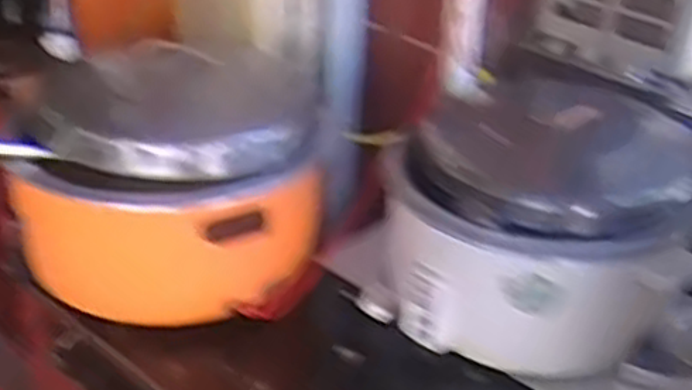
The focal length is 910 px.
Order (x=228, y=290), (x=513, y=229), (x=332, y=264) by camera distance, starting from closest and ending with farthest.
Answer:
1. (x=513, y=229)
2. (x=228, y=290)
3. (x=332, y=264)

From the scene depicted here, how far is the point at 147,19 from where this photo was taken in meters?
1.639

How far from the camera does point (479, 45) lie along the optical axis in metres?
1.595

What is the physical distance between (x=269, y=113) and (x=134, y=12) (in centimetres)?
35.8

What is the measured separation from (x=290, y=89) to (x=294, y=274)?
0.321m

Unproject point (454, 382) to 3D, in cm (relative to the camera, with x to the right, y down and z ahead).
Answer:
(15.0, 26.0, 126.5)

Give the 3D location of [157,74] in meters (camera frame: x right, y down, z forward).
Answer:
(-0.290, -0.186, 1.410)

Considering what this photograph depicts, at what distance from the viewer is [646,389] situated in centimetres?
117.8

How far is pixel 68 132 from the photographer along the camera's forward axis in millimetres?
1248

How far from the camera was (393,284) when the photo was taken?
54.31 inches

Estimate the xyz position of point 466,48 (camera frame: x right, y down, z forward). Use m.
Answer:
(0.214, -0.259, 1.591)

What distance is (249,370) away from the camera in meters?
1.296

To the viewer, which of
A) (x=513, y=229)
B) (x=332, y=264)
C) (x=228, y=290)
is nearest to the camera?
(x=513, y=229)

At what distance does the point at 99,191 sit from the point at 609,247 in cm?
68.4

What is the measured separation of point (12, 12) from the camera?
1.892 meters

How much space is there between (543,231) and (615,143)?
0.219 m

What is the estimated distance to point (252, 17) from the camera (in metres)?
1.638

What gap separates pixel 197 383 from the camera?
1.236m

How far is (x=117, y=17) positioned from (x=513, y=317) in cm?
90.0

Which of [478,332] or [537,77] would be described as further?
[537,77]

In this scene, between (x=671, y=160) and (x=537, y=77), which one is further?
(x=537, y=77)

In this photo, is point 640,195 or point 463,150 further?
point 463,150

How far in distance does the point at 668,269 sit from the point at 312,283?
549 mm
